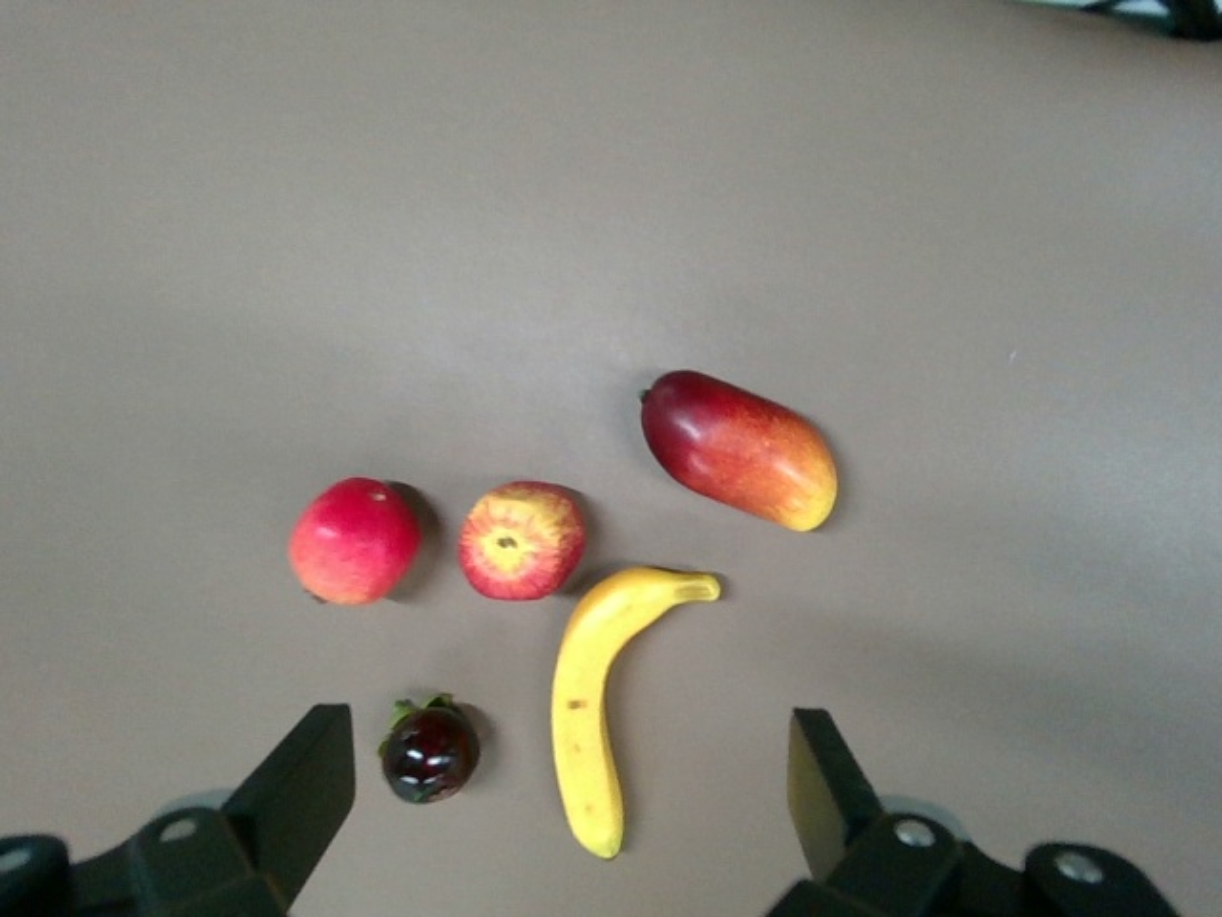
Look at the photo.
> Which of the banana or the plain pinkish-red round fruit located at column 354, row 543 does not have the other one to its left, from the camera's view?
the plain pinkish-red round fruit
> Copying the photo's arrangement of the banana and the plain pinkish-red round fruit located at column 354, row 543 onto a shelf, which side would the plain pinkish-red round fruit located at column 354, row 543 occupy, left or right?
left
